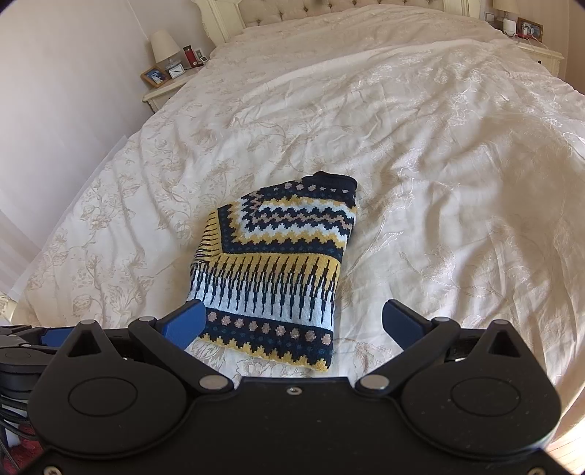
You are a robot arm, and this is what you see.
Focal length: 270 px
### Taking depth into account, what's the distance between pixel 81,104 and pixel 211,31?
a: 946 mm b: 491 mm
a

### Please report the distance between the lens and pixel 425,360.
a: 43 mm b: 62 mm
b

### Let me check the distance from pixel 466,367 to pixel 303,183.
a: 3936 mm b: 1802 mm c: 825 mm d: 378 mm
d

### Which is farther from the spot the photo was taken from, pixel 211,31 or pixel 303,183?
a: pixel 303,183 b: pixel 211,31
b

